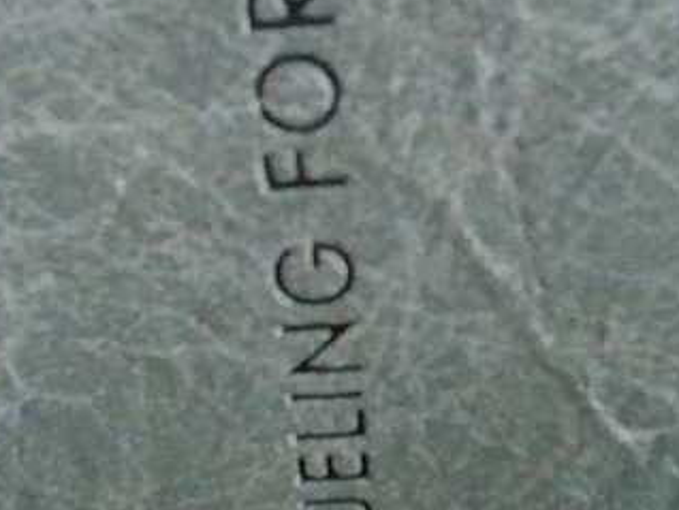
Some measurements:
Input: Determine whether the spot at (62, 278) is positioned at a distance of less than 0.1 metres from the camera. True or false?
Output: True.
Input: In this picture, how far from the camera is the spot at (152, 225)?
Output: 0.050 metres.
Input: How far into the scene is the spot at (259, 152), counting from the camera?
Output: 0.048 metres.
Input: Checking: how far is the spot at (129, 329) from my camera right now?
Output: 0.053 metres.
